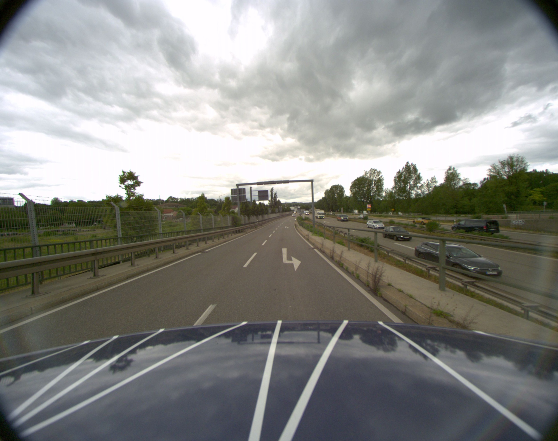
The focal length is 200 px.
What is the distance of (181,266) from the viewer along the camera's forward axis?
7.79 meters

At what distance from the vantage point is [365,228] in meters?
34.6

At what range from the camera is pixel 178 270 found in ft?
23.8

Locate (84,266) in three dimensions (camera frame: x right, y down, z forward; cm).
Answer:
(-507, 113, 509)

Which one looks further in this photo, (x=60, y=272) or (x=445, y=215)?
(x=445, y=215)

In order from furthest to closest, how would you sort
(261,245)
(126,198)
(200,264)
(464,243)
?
(464,243) → (261,245) → (126,198) → (200,264)

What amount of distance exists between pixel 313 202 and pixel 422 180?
196 feet

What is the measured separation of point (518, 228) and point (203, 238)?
138 feet

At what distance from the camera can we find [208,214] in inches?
716

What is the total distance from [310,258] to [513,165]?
57.5 m

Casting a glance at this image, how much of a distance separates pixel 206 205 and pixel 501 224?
32.8m

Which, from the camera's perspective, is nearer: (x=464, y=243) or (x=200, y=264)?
(x=200, y=264)

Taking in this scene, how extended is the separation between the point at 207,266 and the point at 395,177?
89.3m

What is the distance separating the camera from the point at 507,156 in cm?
4091

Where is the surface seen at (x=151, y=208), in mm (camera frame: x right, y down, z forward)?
(-7012, -747, 10655)

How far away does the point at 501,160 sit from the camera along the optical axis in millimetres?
42331

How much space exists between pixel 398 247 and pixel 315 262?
14.4m

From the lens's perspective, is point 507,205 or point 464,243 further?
point 507,205

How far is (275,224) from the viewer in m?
47.1

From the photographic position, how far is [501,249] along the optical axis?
659 inches

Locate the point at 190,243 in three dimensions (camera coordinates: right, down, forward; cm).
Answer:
(-577, 131, 1260)

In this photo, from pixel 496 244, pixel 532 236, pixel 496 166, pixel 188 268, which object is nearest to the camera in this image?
pixel 188 268

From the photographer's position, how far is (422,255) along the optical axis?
13.1m
